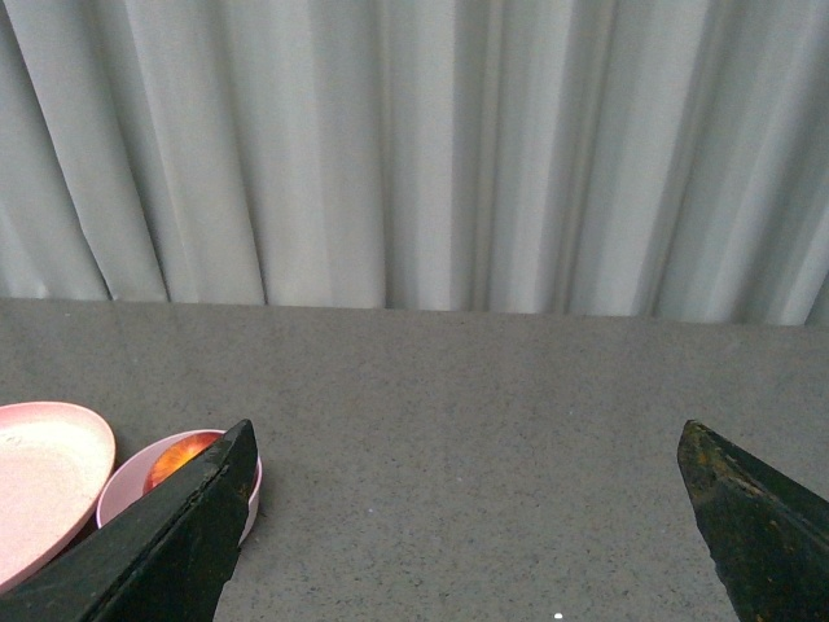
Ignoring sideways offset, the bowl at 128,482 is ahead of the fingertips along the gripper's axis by 0.214 metres.
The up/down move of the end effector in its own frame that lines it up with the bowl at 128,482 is 0.252 metres down.
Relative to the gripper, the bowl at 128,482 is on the left.
